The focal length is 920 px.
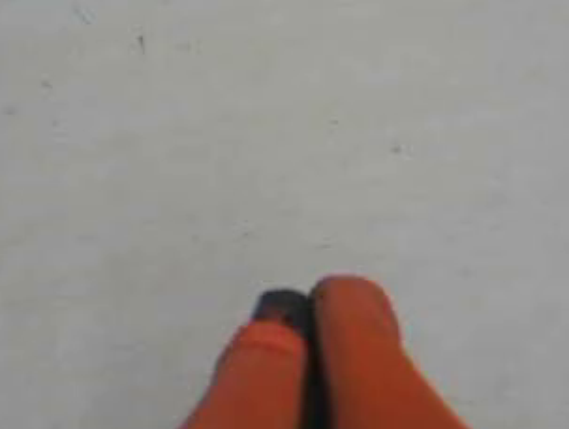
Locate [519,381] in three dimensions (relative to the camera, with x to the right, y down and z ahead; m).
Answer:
(0.072, 0.050, 0.291)

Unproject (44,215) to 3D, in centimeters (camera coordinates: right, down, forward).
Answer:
(-10.0, 0.0, 39.3)

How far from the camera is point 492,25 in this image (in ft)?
1.400

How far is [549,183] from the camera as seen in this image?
0.347 metres

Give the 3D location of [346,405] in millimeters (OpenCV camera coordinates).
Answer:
(6, 18, 92)

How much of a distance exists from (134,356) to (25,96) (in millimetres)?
188

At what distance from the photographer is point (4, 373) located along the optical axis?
1.103ft

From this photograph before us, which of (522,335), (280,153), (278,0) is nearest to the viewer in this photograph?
(522,335)

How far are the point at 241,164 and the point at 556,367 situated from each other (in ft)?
0.516

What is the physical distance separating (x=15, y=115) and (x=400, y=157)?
0.195 meters

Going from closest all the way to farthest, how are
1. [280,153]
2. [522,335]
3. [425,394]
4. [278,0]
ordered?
[425,394], [522,335], [280,153], [278,0]

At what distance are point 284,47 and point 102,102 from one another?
92mm

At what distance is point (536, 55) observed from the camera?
1.325 feet

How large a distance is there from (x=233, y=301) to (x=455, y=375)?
0.276 feet

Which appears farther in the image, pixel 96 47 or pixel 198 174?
pixel 96 47

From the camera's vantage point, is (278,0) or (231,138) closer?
(231,138)

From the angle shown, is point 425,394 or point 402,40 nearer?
point 425,394

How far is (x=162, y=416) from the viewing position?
1.013ft

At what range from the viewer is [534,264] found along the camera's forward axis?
32.2cm

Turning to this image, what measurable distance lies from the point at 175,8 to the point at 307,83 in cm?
11.4

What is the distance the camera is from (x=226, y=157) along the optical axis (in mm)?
397

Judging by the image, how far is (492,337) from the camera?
304 mm

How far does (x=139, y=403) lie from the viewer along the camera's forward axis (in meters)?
0.314
